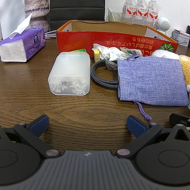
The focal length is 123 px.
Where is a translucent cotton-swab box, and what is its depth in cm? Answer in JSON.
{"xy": [69, 74], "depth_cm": 17.7}
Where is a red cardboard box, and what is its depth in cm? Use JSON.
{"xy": [115, 42], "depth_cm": 27.2}
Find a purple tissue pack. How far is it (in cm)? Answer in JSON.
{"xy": [21, 46], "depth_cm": 26.2}
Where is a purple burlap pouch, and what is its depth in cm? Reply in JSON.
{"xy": [151, 80], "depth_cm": 18.8}
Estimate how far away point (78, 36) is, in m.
0.265
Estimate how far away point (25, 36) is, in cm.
26.3
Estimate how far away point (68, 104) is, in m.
0.181
